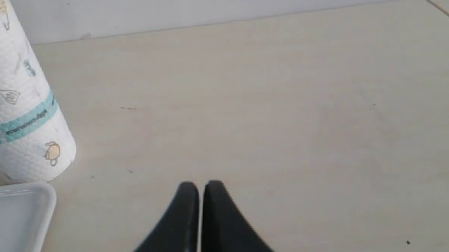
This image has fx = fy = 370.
How far should the end effector advance along its axis to be level with the roll seen at (7, 86), in metres? No need to be exact. Use a full sentence.
Only counting the approach direction, the roll seen at (7, 86) is forward of the fingertip plane by 0.22 meters.
Which way to the roll seen at (7, 86) from the tool tip, left or right? Use a full sentence.
Compared with the jaws, the roll seen at (7, 86) is off to the left.
